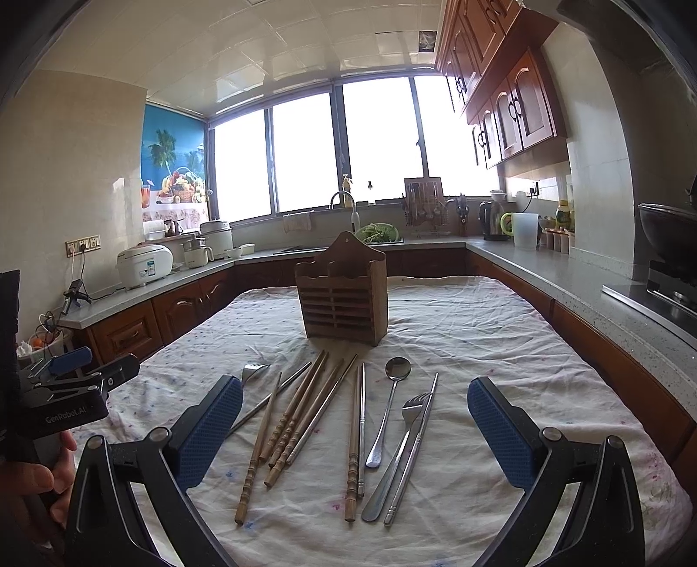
[request] Under the rule 'ignore the spoon near [397, 367] unless it is the farther of it and the kettle near [490, 209] from the lens', is the spoon near [397, 367] ignored?
[reply] Yes
[request] If you swept your eyes up from the bottom edge of the picture, which of the thin metal chopstick near [395, 503] or the kettle near [490, 209] would you come to first?
[reply] The thin metal chopstick
[request] Cutting away the image from the bottom up, is the spoon near [397, 367] gone before the kettle near [490, 209]?
[reply] Yes
